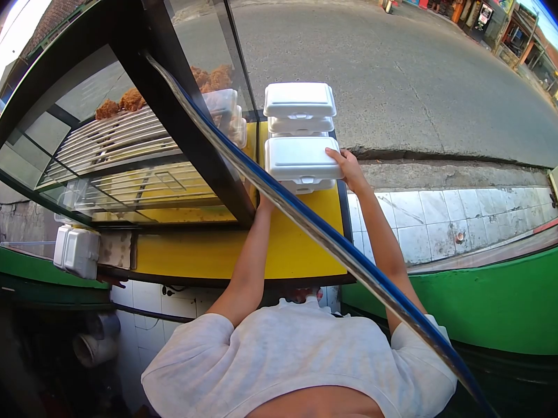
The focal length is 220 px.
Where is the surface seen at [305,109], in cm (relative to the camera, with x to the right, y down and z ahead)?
(6.7, -24.9, 49.7)

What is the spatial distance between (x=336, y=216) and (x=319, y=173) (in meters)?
0.168

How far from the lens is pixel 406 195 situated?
4.938 ft

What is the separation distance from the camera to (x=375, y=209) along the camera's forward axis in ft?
1.422

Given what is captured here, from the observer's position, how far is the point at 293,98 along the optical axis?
0.495 m

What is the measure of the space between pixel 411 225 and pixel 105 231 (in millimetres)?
1864

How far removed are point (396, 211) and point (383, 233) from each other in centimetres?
125.3

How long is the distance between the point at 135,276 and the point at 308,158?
667 mm

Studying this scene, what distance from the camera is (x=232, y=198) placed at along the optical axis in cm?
41.3

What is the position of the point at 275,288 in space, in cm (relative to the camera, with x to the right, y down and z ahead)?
(-1.2, 27.9, 71.9)

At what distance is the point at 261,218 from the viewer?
1.663 feet

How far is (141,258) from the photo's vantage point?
0.596 meters

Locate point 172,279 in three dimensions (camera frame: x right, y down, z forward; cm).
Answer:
(-36.7, 24.7, 65.2)

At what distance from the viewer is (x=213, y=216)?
1.911 feet

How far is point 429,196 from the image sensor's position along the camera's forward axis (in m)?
1.469

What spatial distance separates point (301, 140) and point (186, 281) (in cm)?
58.8

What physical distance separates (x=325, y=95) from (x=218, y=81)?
277mm

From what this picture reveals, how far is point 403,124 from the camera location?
169.7cm
